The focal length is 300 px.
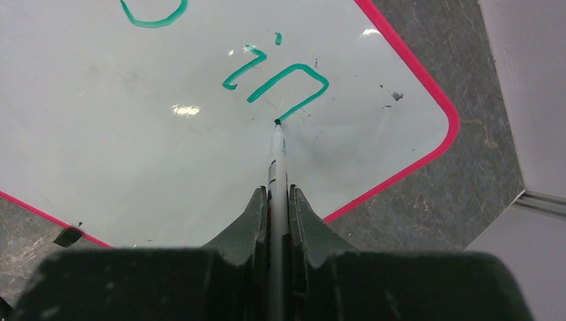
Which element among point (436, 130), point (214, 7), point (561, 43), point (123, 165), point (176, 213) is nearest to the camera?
point (214, 7)

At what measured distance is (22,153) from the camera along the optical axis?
217mm

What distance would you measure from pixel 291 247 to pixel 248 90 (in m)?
0.115

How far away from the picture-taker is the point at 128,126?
0.634 ft

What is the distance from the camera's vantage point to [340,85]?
0.164m

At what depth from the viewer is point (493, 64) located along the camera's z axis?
48.5 cm

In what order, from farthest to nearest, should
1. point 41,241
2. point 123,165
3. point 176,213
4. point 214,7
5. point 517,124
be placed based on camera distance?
point 517,124
point 41,241
point 176,213
point 123,165
point 214,7

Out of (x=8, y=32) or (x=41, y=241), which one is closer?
(x=8, y=32)

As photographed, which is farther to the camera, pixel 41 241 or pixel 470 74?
pixel 470 74

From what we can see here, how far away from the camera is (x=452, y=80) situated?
0.457 metres

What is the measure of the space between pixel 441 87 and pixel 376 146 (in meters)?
0.339

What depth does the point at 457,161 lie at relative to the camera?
485 millimetres

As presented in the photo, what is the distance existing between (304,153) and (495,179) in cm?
49.9

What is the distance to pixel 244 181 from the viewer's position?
21.4 centimetres

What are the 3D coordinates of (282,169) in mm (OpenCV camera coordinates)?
(0, 4, 148)

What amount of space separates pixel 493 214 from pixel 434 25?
0.357m

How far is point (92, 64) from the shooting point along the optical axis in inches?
6.67

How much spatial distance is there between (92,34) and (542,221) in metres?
0.709

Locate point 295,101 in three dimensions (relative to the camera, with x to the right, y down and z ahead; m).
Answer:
(0.007, -0.034, 0.173)

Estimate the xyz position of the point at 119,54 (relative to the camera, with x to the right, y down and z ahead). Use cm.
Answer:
(-9.0, -5.9, 16.4)

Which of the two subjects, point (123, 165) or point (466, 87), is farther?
point (466, 87)

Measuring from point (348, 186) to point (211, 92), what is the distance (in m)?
0.110

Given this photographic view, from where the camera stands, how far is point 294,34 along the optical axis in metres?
0.150
